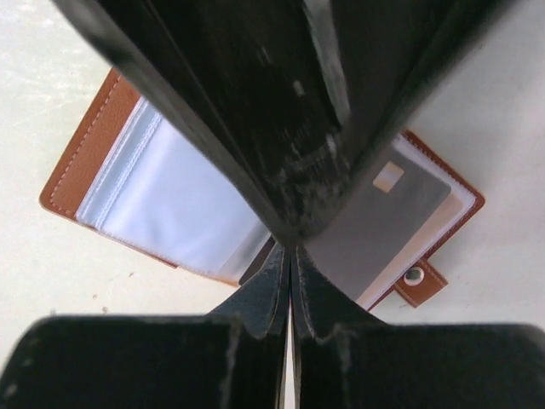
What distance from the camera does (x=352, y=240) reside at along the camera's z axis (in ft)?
0.504

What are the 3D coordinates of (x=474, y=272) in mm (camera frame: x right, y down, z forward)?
(111, 37, 194)

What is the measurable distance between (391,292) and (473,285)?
0.050 metres

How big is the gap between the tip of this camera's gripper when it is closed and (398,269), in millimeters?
54

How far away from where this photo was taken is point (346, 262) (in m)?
0.159

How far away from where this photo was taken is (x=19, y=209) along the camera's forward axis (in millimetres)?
145

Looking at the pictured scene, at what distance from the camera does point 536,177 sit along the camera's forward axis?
168mm

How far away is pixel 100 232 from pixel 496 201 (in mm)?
180

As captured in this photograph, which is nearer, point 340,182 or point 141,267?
point 340,182

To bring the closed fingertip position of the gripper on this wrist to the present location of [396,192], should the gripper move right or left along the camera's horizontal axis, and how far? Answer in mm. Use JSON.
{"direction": "right", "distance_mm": 43}

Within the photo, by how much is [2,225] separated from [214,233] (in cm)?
8.0

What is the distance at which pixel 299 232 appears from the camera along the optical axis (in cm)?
8.5

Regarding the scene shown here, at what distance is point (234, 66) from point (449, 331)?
0.145 feet

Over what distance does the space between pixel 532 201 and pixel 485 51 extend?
8.5 cm

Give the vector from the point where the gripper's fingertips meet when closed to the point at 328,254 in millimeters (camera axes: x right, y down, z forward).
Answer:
(17, 4, 6)

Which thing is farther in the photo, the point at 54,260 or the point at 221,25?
the point at 54,260

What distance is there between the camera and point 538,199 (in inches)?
6.89

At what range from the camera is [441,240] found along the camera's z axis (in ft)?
0.560

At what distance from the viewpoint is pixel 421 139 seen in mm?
150

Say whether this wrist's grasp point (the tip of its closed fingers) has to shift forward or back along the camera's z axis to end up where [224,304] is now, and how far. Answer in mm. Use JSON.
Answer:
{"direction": "back", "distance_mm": 66}

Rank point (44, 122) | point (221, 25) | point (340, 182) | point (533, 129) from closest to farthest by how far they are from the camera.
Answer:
1. point (221, 25)
2. point (340, 182)
3. point (44, 122)
4. point (533, 129)

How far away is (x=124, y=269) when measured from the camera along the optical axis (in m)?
0.164

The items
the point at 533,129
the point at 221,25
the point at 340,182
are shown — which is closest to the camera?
the point at 221,25

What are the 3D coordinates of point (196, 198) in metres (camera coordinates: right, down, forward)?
(-0.031, -0.002, 0.151)

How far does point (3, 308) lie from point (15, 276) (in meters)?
0.019

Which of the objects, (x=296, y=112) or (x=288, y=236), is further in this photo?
(x=288, y=236)

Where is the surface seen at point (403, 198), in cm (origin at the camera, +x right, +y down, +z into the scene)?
(5.3, -0.3, 14.6)
